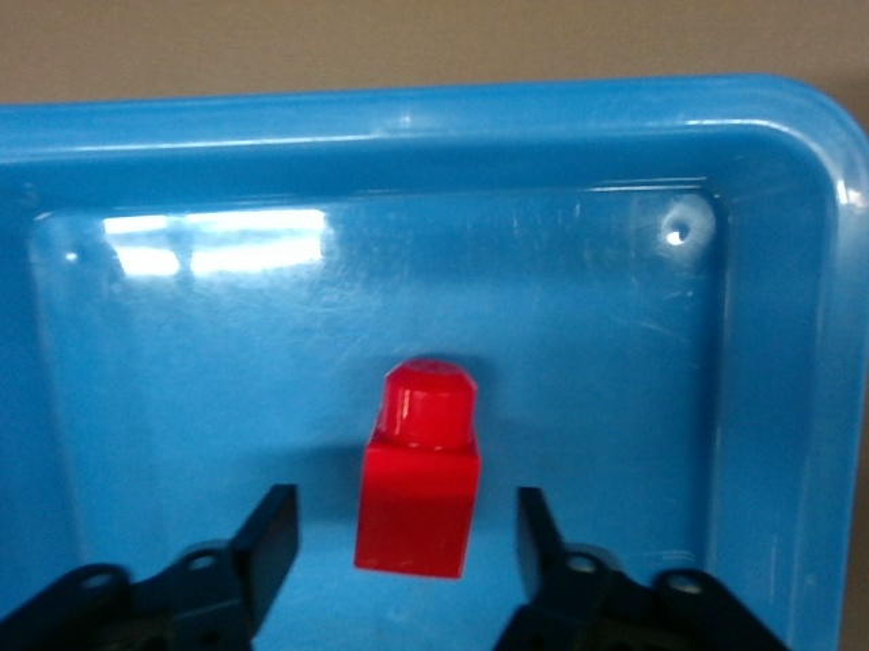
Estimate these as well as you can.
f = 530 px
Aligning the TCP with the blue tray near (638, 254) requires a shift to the right.
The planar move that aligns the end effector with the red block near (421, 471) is 0 in to the right and 1 in up.
